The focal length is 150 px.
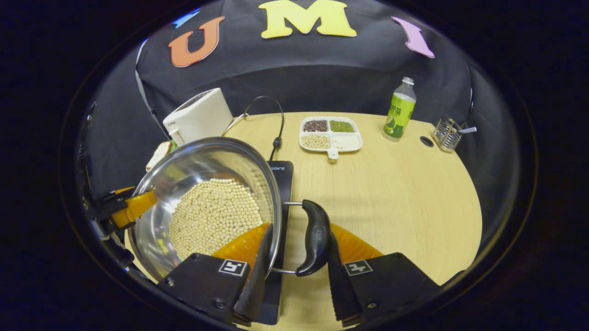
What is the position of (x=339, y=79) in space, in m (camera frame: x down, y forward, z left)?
(-0.391, 0.445, -0.164)

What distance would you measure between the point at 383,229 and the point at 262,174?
0.23m

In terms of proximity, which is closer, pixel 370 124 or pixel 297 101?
pixel 370 124

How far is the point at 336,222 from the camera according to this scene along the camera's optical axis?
0.23 m

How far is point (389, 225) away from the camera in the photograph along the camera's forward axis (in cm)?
21.1

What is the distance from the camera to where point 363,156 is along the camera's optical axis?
33.1cm

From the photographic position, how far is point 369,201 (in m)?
0.25

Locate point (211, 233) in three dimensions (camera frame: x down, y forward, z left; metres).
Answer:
(0.109, 0.173, 0.126)

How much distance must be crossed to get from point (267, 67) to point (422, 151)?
2.052 ft

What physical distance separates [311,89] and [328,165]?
38.1cm

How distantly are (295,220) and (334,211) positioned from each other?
0.238ft

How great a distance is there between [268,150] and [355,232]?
28.7 centimetres

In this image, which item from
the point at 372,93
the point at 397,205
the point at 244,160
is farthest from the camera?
the point at 372,93

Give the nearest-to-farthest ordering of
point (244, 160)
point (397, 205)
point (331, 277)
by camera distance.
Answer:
point (331, 277) → point (244, 160) → point (397, 205)

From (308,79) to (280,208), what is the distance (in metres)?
0.55

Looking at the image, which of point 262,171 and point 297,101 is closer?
point 262,171

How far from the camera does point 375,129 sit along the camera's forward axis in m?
0.40

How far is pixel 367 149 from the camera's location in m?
0.34

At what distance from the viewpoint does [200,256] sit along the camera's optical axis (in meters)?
0.06

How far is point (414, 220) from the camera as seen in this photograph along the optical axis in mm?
203

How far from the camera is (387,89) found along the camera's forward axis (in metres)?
0.44

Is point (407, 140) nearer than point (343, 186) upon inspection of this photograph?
No

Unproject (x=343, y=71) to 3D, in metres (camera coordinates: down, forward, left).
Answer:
(-0.419, 0.416, -0.176)
